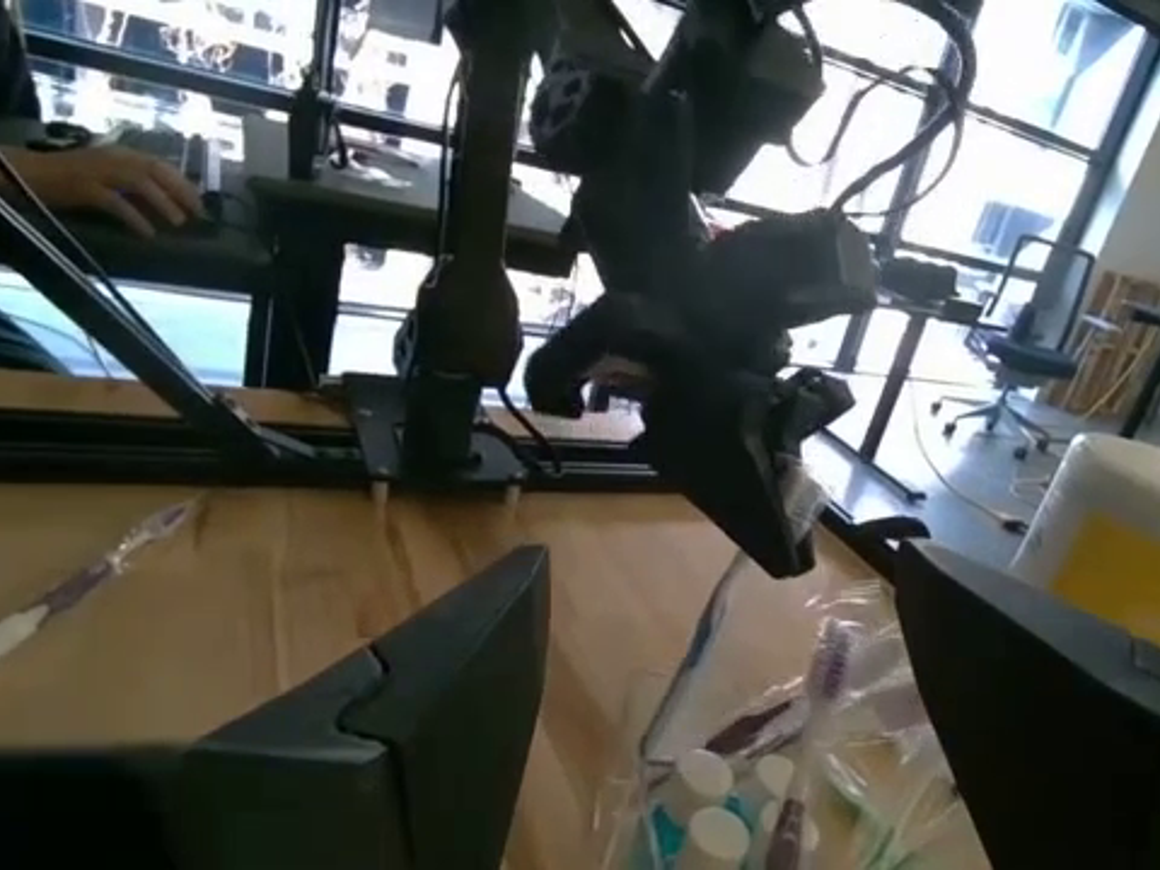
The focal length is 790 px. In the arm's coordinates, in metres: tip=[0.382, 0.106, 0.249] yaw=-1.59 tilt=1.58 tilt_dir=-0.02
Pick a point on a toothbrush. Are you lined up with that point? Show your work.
Toothbrush: at (827, 668)
Going straight down, the gripper lands: below the image
Offset right in the image ≈ 0.072 m
Offset up in the image ≈ 0.146 m
Image right, in the arm's axes = (cos(yaw), sin(yaw)) = (cos(-1.59), sin(-1.59)) = (-0.019, -1.000)
Image up, in the arm's axes = (-sin(yaw), cos(yaw)) = (1.000, -0.019)
Move = offset right × image right + offset up × image up = 0.072 × (-0.019, -1.000) + 0.146 × (1.000, -0.019) = (0.145, -0.075) m
New position = tip + move = (0.382, 0.106) + (0.145, -0.075) = (0.527, 0.031) m
Distance to move = √(0.145² + (-0.075)²) = 0.163 m
Lined up (within 0.02 m)? 0.163 ≥ 0.02, so no
